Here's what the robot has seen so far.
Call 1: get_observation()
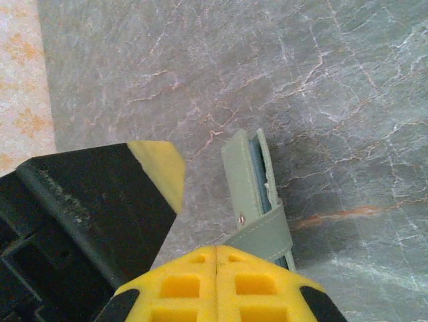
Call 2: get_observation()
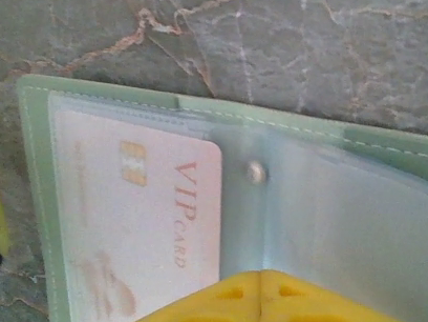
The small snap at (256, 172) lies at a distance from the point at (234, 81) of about 2.3 cm.
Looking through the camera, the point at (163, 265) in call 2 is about 12.9 cm away.
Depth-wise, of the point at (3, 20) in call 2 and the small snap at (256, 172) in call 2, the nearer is the small snap at (256, 172) in call 2.
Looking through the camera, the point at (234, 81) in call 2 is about 9.9 cm away.
